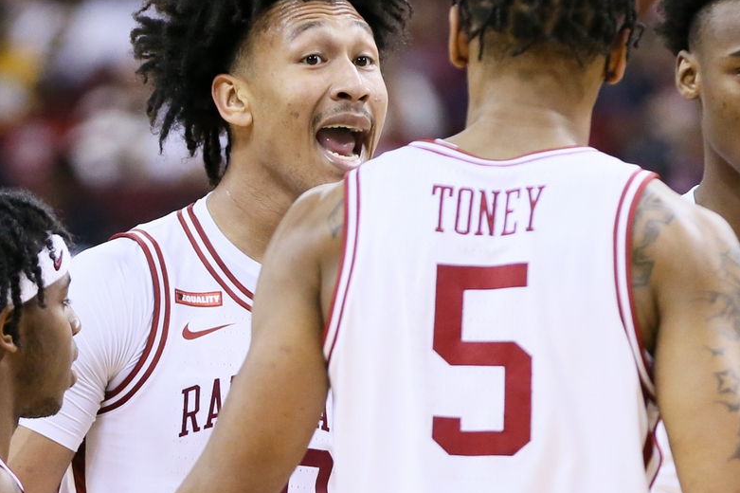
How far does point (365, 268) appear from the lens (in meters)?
5.10

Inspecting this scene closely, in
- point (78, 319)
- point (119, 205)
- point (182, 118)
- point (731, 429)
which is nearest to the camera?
point (731, 429)

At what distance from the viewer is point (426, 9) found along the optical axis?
70.0 feet

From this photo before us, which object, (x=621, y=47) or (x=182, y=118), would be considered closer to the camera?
(x=621, y=47)

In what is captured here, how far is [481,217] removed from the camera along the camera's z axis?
199 inches

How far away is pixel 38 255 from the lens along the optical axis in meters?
6.82

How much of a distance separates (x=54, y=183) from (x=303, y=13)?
1106 cm

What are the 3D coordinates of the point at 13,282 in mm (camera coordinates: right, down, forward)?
(-850, 85, 6649)

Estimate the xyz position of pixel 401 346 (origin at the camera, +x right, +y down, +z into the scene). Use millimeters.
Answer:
(56, 180, 5017)

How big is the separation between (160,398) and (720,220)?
263cm

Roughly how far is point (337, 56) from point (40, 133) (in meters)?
12.7

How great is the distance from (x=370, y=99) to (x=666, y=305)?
3.55 meters

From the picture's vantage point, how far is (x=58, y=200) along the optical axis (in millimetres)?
19117

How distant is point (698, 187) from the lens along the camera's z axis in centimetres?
861

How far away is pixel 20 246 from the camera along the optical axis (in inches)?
265

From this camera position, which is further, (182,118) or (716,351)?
(182,118)

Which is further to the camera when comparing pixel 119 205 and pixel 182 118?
pixel 119 205

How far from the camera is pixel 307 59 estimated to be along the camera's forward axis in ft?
27.3

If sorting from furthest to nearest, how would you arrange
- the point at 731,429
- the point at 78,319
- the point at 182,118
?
1. the point at 182,118
2. the point at 78,319
3. the point at 731,429

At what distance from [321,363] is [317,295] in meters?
0.13

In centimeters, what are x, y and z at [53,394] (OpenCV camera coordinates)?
(-77, 36, 679)

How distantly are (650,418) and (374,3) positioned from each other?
404 centimetres

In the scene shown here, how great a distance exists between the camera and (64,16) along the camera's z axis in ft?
75.2
